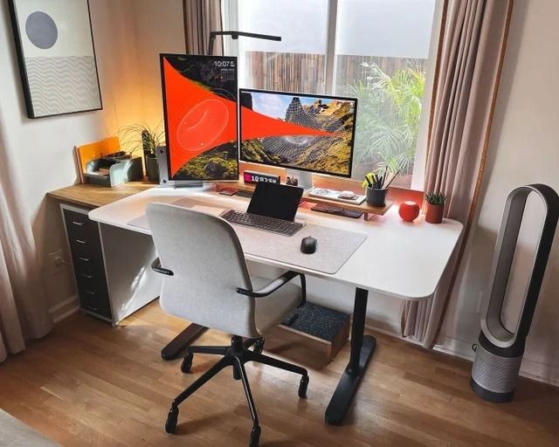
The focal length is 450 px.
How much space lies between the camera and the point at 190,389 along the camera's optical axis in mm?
1942

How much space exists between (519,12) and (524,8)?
0.07 ft

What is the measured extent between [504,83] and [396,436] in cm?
156

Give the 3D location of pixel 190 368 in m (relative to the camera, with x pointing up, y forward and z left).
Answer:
(-0.72, 2.25, 0.44)

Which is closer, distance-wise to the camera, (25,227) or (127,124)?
(25,227)

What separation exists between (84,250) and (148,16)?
1411 mm

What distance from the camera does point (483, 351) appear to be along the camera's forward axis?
6.76 ft

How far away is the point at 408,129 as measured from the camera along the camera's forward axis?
2283mm

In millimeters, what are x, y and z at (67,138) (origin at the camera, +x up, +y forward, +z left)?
(468, 2492, 1163)

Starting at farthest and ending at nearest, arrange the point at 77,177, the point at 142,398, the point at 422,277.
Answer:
the point at 77,177
the point at 142,398
the point at 422,277

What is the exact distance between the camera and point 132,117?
2.88 m

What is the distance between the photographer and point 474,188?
2.07m

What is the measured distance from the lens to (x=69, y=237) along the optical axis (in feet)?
8.19

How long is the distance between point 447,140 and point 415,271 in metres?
0.71

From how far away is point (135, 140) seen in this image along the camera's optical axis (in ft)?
9.55

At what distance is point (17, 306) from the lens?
7.70 feet

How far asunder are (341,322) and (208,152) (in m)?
1.17

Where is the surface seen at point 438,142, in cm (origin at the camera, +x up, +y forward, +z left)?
(37, 208, -73)

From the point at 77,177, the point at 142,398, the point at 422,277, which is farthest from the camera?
the point at 77,177

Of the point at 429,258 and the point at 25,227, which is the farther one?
the point at 25,227

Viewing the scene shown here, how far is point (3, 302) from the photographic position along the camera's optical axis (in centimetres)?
220

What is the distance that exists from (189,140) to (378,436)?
1701mm

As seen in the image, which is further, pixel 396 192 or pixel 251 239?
pixel 396 192
